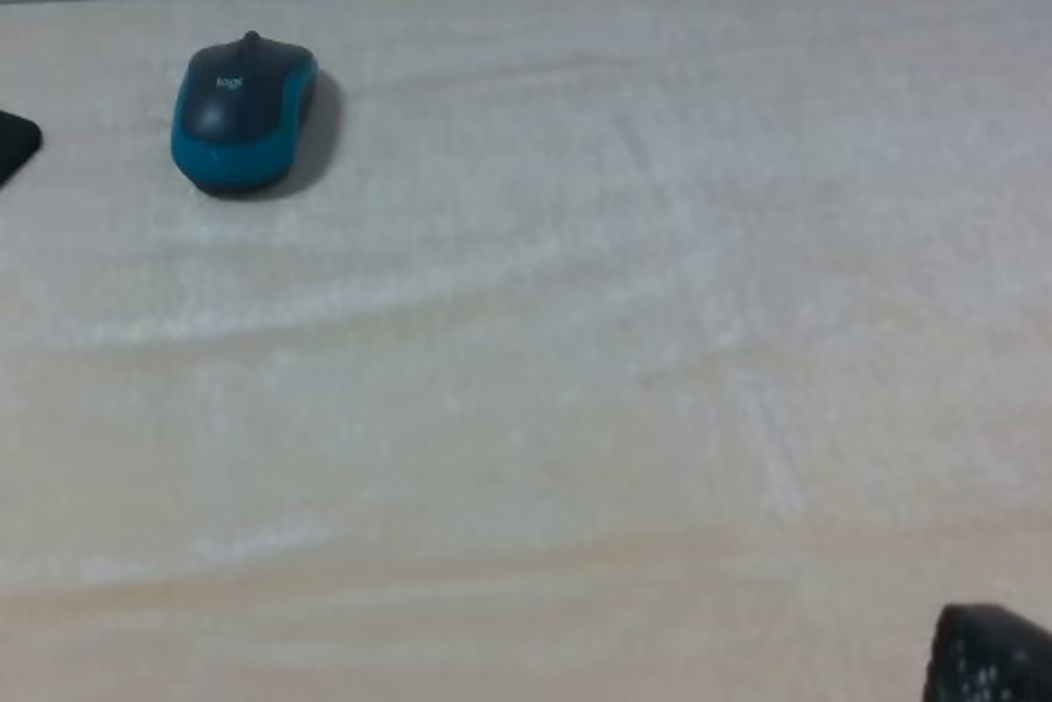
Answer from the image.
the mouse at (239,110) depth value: 55 centimeters.
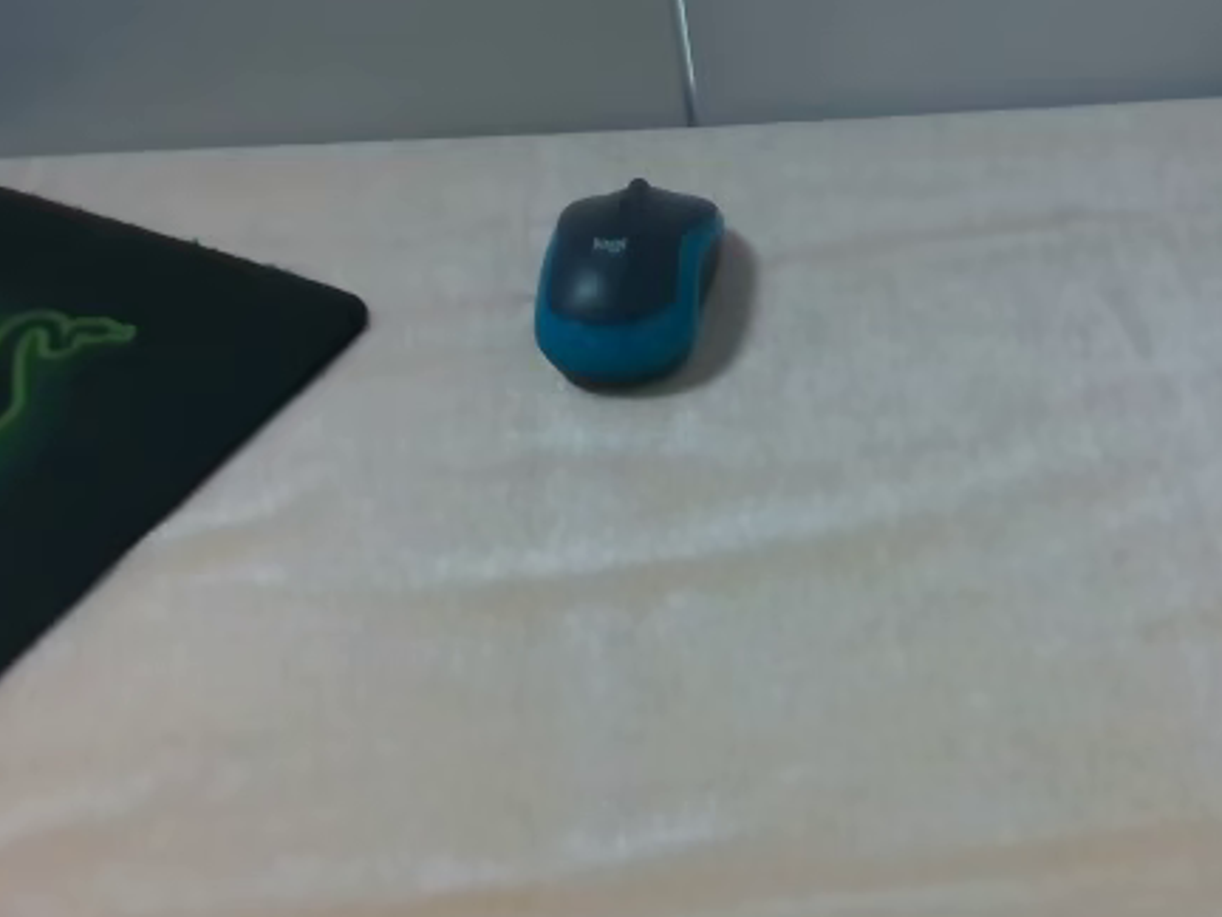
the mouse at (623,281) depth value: 55 centimeters.
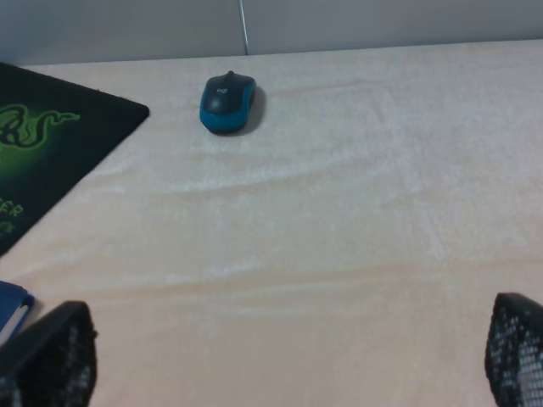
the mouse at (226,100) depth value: 55 centimeters.
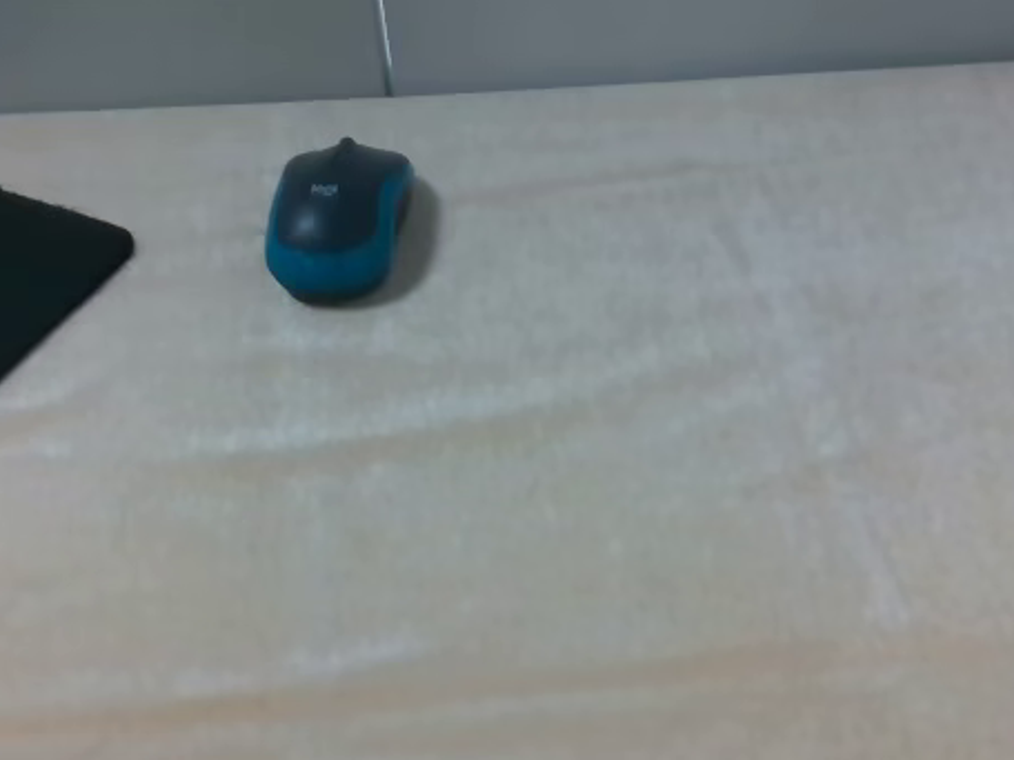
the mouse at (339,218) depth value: 55 centimeters.
